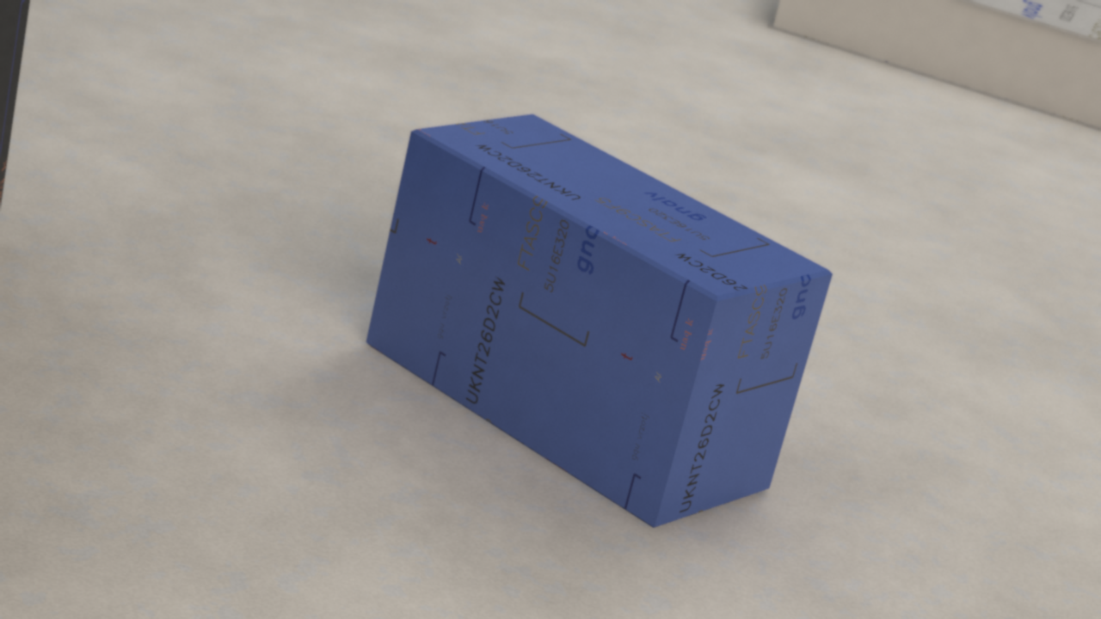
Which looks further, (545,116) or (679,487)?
(545,116)

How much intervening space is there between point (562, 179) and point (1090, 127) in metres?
0.394

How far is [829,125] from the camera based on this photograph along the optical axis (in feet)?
2.605

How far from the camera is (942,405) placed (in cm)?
59.7

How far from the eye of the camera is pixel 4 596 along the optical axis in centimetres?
42.2

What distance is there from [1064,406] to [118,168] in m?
0.255

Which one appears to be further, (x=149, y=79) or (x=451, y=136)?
(x=149, y=79)

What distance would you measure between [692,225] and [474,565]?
9.4 cm

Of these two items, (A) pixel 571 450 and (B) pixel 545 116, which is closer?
(A) pixel 571 450

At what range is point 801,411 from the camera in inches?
22.60

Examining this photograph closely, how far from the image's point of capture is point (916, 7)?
2.860 feet

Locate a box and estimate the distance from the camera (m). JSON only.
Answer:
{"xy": [595, 314], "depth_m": 0.502}

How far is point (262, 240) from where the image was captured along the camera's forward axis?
1.956 feet

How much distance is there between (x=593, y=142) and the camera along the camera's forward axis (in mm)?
724

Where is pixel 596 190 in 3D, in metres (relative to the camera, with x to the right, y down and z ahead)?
(0.010, -0.026, 0.521)

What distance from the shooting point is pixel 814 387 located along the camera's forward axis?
589 millimetres

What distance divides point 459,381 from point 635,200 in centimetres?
5.8

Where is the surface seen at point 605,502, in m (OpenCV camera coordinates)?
(0.012, 0.042, 0.507)
